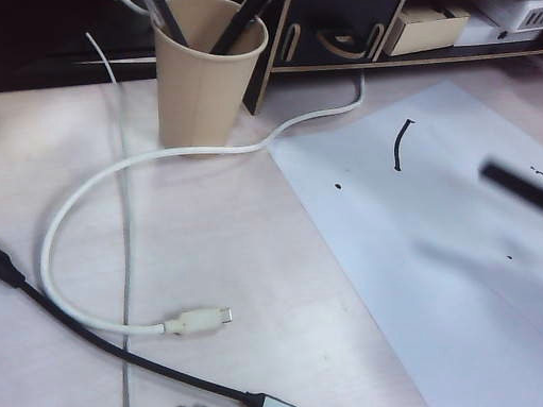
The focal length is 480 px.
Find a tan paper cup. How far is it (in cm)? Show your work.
Location: (201, 85)
Edges: (157, 70), (253, 68)
Size in the image = √((253 - 157)² + (70 - 68)²) = 96 px
Real size ≈ 6.4 cm
Distance from the camera = focal length × real size / size in the image = 480 × 6.4 / 96 = 32.0 cm
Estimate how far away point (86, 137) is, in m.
0.354
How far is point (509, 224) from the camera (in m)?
0.391
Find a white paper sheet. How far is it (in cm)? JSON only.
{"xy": [460, 269], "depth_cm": 34.9}
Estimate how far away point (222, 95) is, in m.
0.315
